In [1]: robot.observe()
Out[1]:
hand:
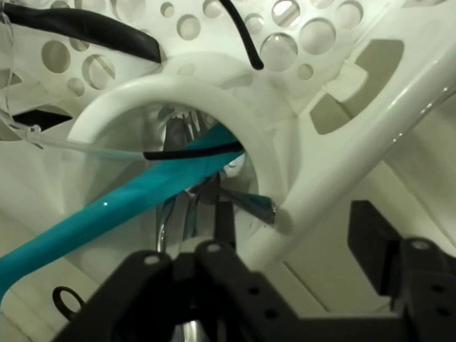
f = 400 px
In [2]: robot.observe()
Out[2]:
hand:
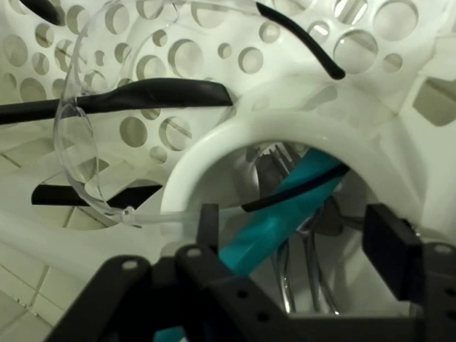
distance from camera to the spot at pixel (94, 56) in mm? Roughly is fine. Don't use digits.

two hundred eighty-eight millimetres

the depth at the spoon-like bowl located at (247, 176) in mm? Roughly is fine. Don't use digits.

two hundred sixty-two millimetres

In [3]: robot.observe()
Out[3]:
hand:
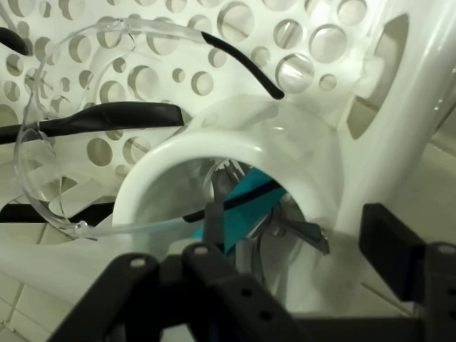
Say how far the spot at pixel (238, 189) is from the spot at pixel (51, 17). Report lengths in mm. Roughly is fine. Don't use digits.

one hundred ninety-seven millimetres

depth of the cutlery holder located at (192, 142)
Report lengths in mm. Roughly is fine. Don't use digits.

one hundred ninety millimetres

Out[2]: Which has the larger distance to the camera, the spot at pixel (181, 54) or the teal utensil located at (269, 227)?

the spot at pixel (181, 54)

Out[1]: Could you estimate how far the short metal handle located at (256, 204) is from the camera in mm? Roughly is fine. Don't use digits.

two hundred one millimetres

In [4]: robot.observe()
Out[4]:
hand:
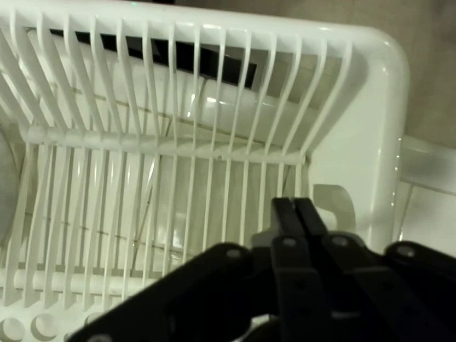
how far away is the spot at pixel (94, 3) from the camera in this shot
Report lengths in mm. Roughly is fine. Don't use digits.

two hundred thirty millimetres

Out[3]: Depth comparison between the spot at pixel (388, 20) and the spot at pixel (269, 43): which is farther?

the spot at pixel (269, 43)

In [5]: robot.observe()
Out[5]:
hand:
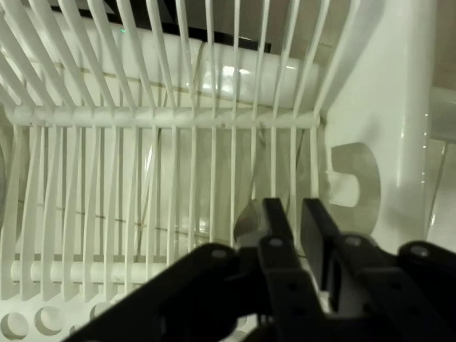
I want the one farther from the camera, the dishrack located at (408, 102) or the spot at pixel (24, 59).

the spot at pixel (24, 59)

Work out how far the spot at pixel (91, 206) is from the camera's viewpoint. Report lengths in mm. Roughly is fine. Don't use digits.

three hundred fourteen millimetres

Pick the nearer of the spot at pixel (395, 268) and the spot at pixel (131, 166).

the spot at pixel (395, 268)

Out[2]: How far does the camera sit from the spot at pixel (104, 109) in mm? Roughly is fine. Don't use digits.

two hundred forty millimetres

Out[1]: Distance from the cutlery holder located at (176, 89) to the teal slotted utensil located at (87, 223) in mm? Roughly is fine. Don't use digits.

eighty-two millimetres

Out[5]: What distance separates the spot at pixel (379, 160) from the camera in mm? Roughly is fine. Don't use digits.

two hundred twenty-six millimetres

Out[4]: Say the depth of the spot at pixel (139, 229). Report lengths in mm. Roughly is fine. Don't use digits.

three hundred forty-four millimetres

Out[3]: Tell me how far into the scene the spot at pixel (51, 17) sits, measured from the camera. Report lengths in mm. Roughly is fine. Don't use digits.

two hundred ninety-nine millimetres

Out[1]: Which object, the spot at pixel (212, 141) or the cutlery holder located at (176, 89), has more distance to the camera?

the spot at pixel (212, 141)

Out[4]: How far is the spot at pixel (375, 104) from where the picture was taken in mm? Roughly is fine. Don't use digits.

two hundred fifty-six millimetres

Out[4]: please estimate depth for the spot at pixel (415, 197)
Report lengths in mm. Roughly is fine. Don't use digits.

three hundred sixty-eight millimetres

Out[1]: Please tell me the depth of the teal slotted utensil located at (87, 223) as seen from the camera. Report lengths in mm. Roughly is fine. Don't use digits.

two hundred four millimetres

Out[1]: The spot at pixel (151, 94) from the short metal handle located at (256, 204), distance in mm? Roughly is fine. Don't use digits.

seventy-four millimetres

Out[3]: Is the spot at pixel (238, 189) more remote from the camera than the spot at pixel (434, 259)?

yes

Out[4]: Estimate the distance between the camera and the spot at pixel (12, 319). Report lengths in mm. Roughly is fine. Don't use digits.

three hundred thirty-seven millimetres

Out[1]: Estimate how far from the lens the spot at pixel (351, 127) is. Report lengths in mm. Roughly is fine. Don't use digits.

one hundred ninety-three millimetres

